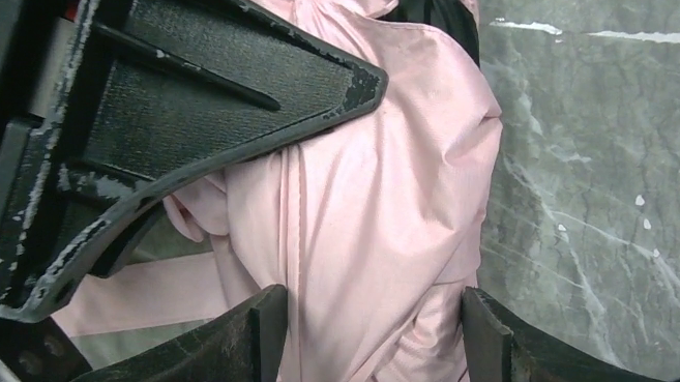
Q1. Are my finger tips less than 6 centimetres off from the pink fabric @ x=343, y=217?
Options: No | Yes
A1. Yes

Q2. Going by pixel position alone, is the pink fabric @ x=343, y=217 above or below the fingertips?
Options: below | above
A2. above

